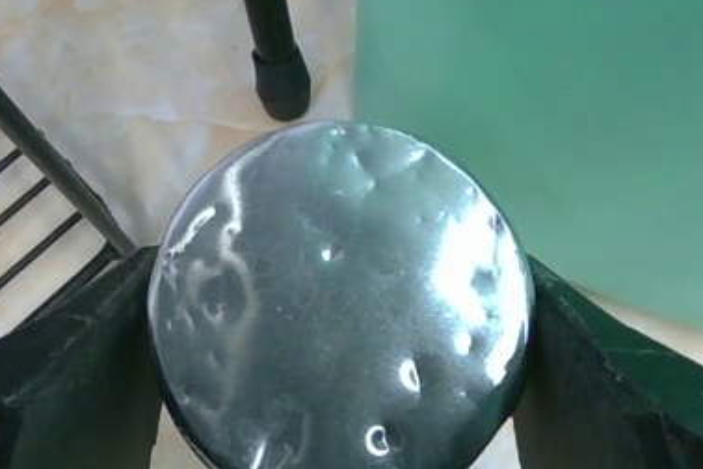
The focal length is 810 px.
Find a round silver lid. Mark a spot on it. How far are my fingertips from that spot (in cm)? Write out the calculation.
Where the fingertips would meet: pixel (333, 276), depth: about 14.9 cm
Round silver lid: pixel (335, 317), depth: about 11.1 cm
Forward = object depth - fingertip depth = 11.1 - 14.9 = -3.8 cm
Right of the fingertips: about 0.0 cm
Down from the fingertips: about 0.1 cm
Total distance = sqrt(forward^2 + right^2 + down^2) = sqrt((-3.8)^2 + 0.0^2 + 0.1^2) = 3.8 cm
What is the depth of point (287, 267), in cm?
11.4
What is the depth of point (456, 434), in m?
0.108
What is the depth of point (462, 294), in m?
0.113
